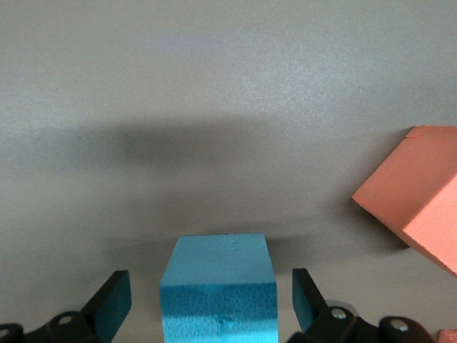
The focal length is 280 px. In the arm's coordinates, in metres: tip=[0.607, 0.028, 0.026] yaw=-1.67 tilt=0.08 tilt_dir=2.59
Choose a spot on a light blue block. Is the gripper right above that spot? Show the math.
Light blue block: pixel (218, 289)
Going straight down, the gripper lands at: (211, 273)
Offset right in the picture ≈ 0.006 m
Offset up in the picture ≈ 0.011 m (as if seen from straight overhead; perspective puts the point's pixel below the landing spot)
Picture right, in the arm's axes = (cos(yaw), sin(yaw)) = (cos(-1.67), sin(-1.67)) = (-0.099, -0.995)
Picture up, in the arm's axes = (-sin(yaw), cos(yaw)) = (0.995, -0.099)
Move = offset right · picture right + offset up · picture up = 0.006 · (-0.099, -0.995) + 0.011 · (0.995, -0.099) = (0.010, -0.007) m
New position = tip + move = (0.607, 0.028) + (0.010, -0.007) = (0.617, 0.021) m
Length of the move = √(0.010² + (-0.007)²) = 0.012 m
Lined up (within 0.02 m)? 0.012 < 0.02, so yes
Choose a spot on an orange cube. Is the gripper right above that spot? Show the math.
Orange cube: pixel (418, 215)
Going straight down, the gripper lands at: (211, 273)
Offset right in the picture ≈ 0.099 m
Offset up in the picture ≈ 0.045 m
Picture right, in the arm's axes = (cos(yaw), sin(yaw)) = (cos(-1.67), sin(-1.67)) = (-0.099, -0.995)
Picture up, in the arm's axes = (-sin(yaw), cos(yaw)) = (0.995, -0.099)
Move = offset right · picture right + offset up · picture up = 0.099 · (-0.099, -0.995) + 0.045 · (0.995, -0.099) = (0.035, -0.103) m
New position = tip + move = (0.607, 0.028) + (0.035, -0.103) = (0.642, -0.075) m
Length of the move = √(0.035² + (-0.103)²) = 0.109 m
Lined up (within 0.02 m)? 0.109 ≥ 0.02, so no
